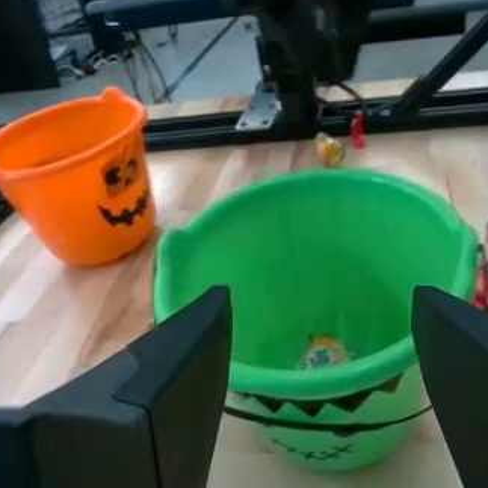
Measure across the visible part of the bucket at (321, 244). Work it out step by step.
Physical span ≈ 16.4 cm
Opposite edges: (252, 420), (358, 169)
Apparent span = √((358 − 252)² + (420 − 169)²) = 272 px
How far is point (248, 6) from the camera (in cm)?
39.9
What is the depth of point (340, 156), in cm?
57.9
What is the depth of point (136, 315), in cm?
43.7
